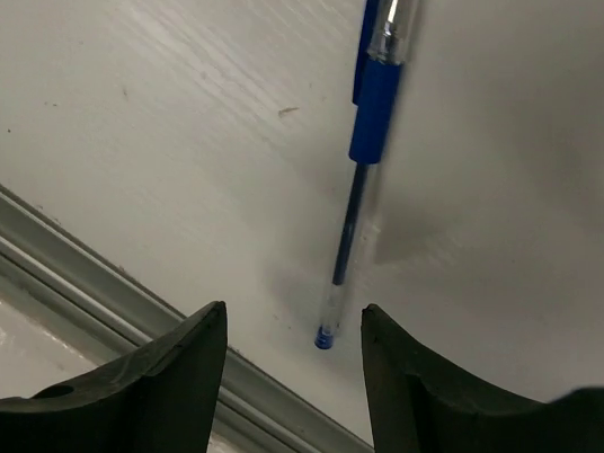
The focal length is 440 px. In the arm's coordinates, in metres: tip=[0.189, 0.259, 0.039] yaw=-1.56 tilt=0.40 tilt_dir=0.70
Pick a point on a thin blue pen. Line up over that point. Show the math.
Thin blue pen: at (391, 8)
Going straight down, the gripper lands at: (313, 269)
Gap right in the image ≈ 0.022 m
Gap up in the image ≈ 0.089 m
Image right, in the arm's axes = (cos(yaw), sin(yaw)) = (cos(-1.56), sin(-1.56)) = (0.011, -1.000)
Image up, in the arm's axes = (-sin(yaw), cos(yaw)) = (1.000, 0.011)
Move = gap right × image right + gap up × image up = 0.022 × (0.011, -1.000) + 0.089 × (1.000, 0.011) = (0.089, -0.021) m
New position = tip + move = (0.189, 0.259) + (0.089, -0.021) = (0.278, 0.238) m
Length of the move = √(0.089² + (-0.021)²) = 0.091 m
Lined up before the move (within 0.02 m)? 0.091 ≥ 0.02, so no
